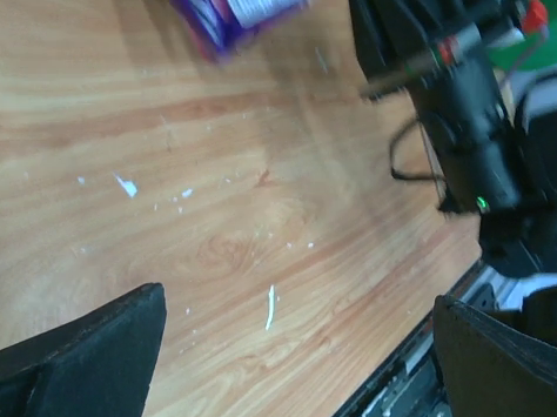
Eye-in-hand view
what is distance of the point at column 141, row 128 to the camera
11.9in
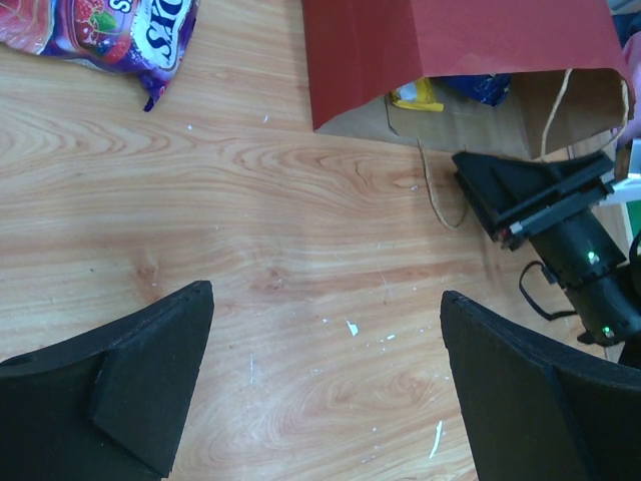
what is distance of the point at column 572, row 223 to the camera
13.0in
